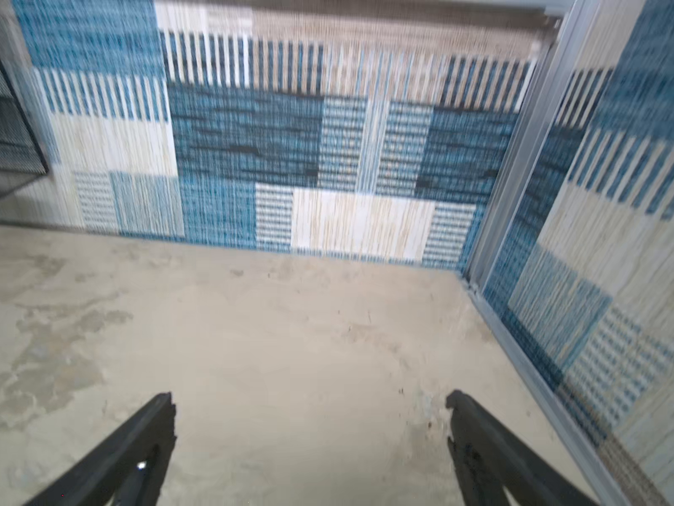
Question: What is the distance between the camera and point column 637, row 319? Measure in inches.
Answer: About 12.2 in from the camera.

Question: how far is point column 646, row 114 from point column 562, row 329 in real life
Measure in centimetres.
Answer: Looks like 23.6 cm.

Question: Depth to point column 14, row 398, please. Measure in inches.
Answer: I'd estimate 9.4 in.

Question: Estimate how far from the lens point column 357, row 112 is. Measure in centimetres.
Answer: Close to 46.2 cm.

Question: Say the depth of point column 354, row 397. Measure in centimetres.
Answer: Around 29.9 cm.

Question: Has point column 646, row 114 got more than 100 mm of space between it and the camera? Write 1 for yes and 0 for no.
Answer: 1

